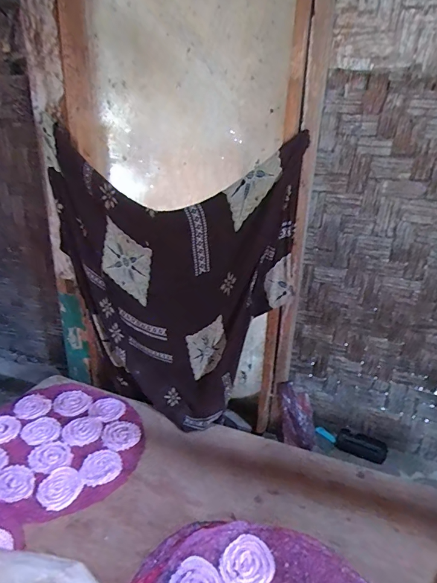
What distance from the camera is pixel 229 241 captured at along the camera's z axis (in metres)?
0.714

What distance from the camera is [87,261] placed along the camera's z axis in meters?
0.835

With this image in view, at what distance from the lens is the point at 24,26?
72.7cm

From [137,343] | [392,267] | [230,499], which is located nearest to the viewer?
[230,499]

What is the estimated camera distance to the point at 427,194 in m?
0.690

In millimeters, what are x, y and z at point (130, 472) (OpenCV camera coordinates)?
(-168, 344, 701)

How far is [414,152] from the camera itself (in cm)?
66.6

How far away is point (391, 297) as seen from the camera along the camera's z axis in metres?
0.786

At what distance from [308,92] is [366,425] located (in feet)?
2.469

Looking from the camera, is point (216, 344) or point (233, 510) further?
point (216, 344)

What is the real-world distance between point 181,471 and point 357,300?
50.7 centimetres

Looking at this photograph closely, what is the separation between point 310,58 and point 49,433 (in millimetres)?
853

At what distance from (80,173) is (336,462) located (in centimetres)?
78.5

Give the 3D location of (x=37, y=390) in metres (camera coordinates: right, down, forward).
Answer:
(-0.437, 0.240, 0.894)

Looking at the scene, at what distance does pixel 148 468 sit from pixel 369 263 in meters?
0.605

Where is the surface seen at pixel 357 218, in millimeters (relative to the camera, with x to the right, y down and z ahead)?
(280, -147, 748)

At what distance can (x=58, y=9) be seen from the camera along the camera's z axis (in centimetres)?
72.1

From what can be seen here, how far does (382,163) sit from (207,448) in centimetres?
65.6

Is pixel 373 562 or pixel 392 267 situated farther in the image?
pixel 392 267

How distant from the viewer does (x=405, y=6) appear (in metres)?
0.608

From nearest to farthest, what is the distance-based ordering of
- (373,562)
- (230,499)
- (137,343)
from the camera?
(373,562)
(230,499)
(137,343)

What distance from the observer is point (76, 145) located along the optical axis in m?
0.780

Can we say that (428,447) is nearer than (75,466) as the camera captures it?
No
